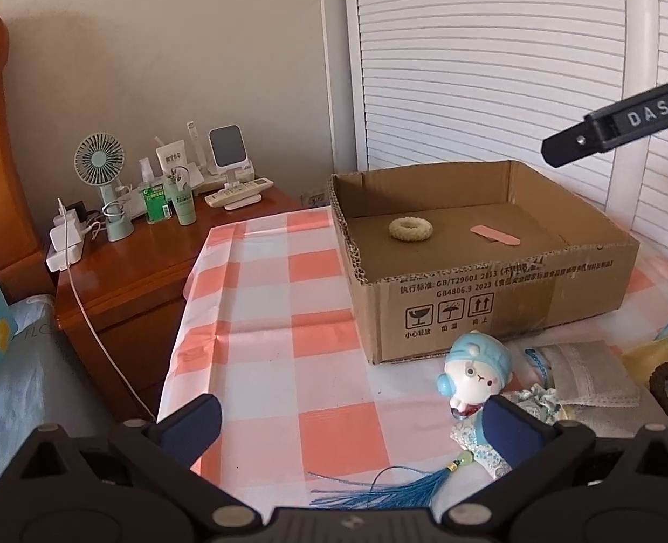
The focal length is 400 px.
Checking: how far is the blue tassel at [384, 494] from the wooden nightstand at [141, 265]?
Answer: Roughly 545 mm
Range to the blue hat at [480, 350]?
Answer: Roughly 246 mm
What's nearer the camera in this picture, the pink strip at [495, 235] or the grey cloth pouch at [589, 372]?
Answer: The grey cloth pouch
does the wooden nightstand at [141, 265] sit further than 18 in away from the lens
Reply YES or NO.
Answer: YES
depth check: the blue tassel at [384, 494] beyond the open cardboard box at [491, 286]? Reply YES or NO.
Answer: NO
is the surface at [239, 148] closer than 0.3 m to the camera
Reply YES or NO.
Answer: NO
